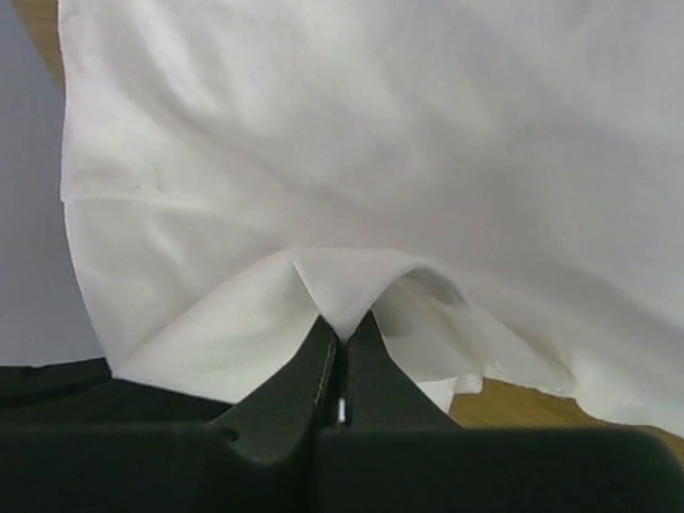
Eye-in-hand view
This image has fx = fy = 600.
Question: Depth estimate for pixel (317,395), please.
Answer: The depth is 9.1 centimeters.

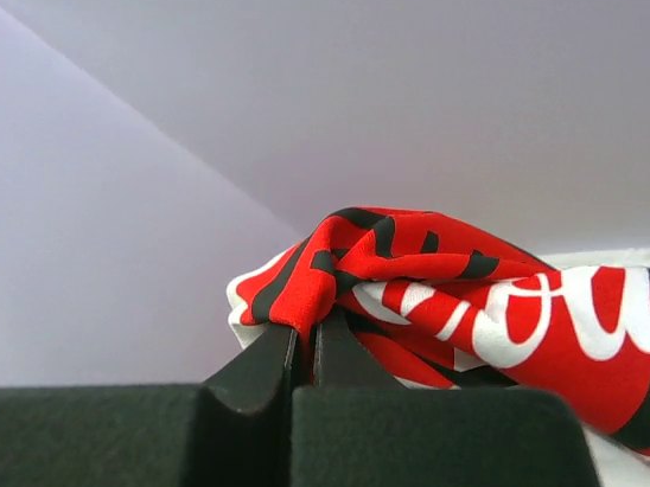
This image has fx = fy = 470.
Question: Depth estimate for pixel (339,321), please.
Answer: The depth is 11.7 centimeters.

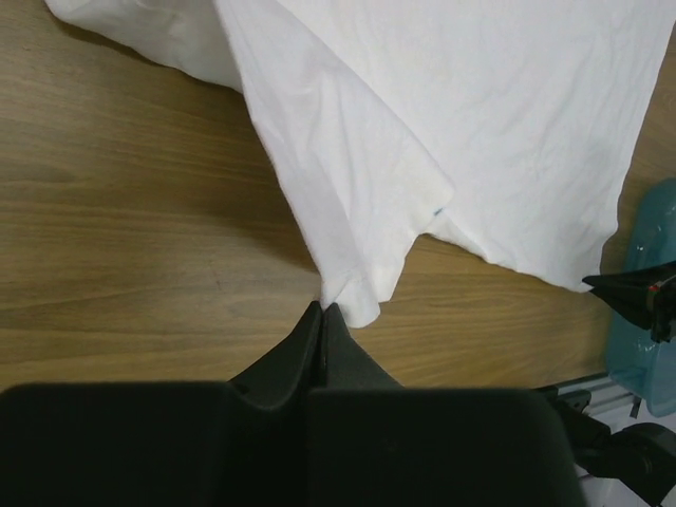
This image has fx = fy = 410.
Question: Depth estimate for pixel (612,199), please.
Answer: The depth is 53.3 centimeters.

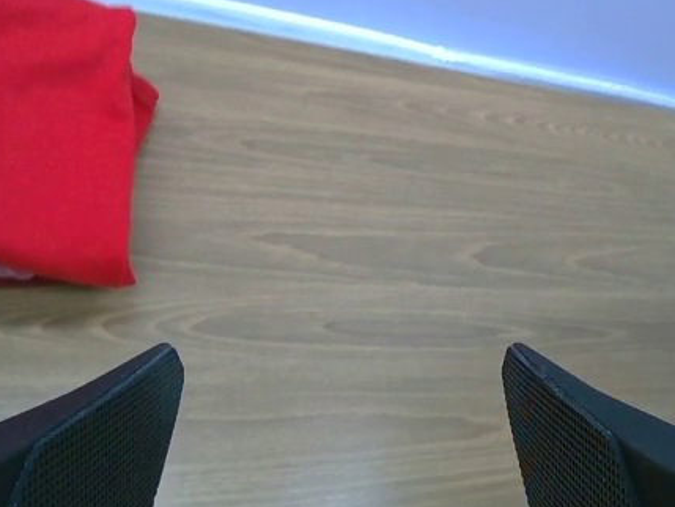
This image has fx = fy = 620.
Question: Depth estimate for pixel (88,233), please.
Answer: The depth is 35.5 centimeters.

